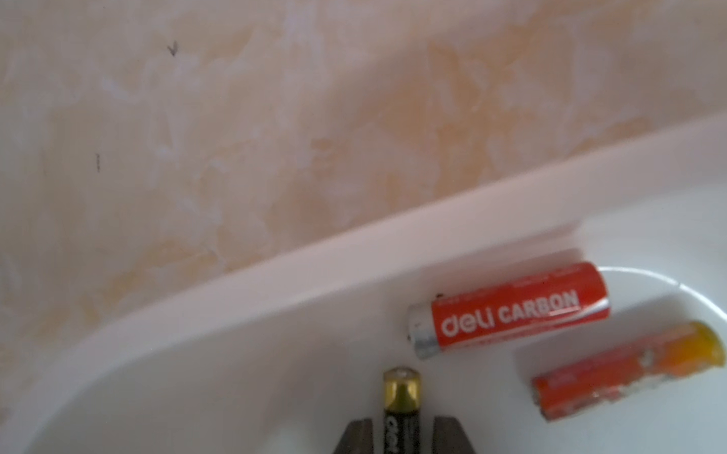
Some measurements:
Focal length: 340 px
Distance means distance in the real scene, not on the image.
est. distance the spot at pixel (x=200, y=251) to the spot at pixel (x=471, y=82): 10 centimetres
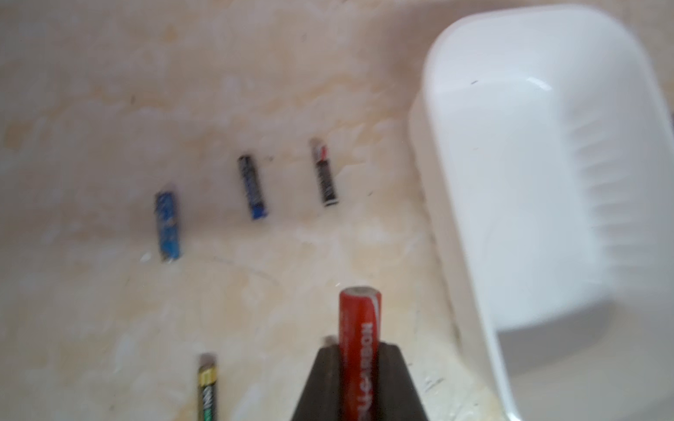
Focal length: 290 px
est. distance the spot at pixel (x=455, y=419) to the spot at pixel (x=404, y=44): 27 centimetres
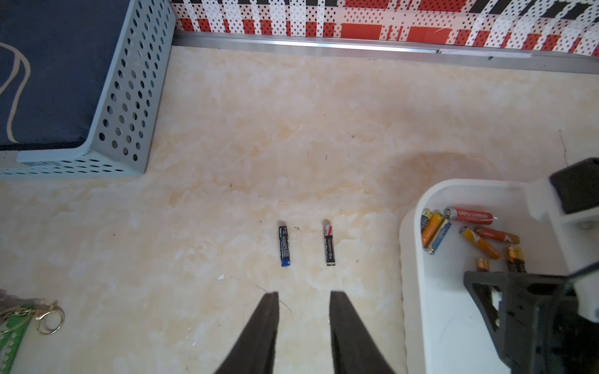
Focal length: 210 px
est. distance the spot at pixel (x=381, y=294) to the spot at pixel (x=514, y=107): 32 centimetres
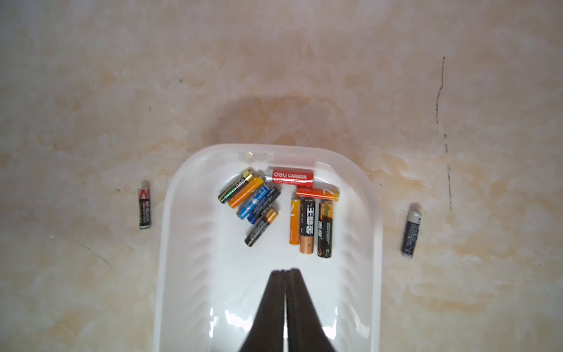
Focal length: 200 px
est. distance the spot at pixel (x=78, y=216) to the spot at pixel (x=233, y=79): 24 centimetres
